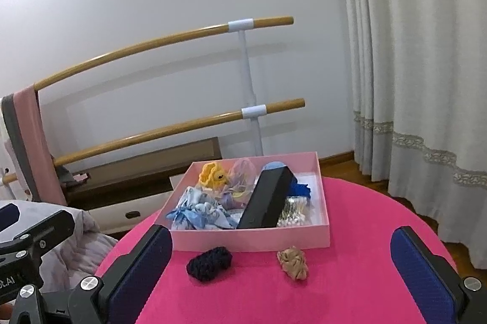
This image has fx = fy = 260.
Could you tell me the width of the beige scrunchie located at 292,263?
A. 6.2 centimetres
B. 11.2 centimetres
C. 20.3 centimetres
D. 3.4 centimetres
D
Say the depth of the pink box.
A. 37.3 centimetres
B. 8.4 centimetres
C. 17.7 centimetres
A
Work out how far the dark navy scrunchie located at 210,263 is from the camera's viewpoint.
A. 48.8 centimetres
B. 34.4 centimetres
B
